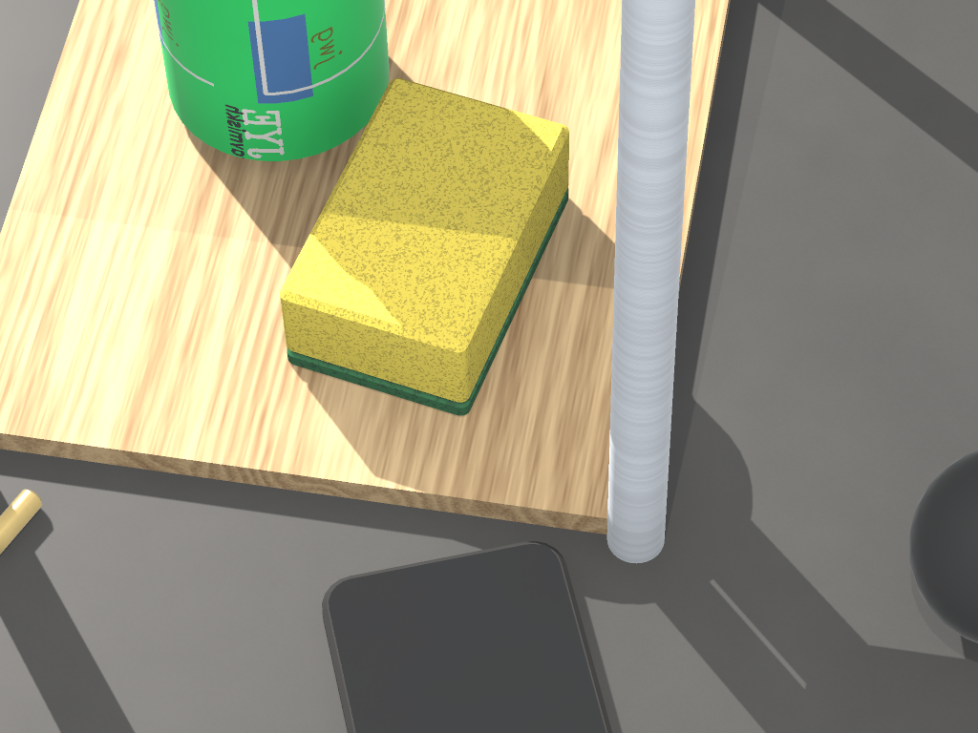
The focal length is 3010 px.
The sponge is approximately 6.5 cm in width.
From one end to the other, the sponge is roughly 9.5 cm.
